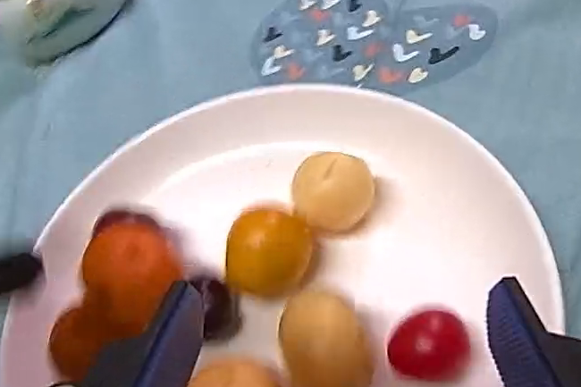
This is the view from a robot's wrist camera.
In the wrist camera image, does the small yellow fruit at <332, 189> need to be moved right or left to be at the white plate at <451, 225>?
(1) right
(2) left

1

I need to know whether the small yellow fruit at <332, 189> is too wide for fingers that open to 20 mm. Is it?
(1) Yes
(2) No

1

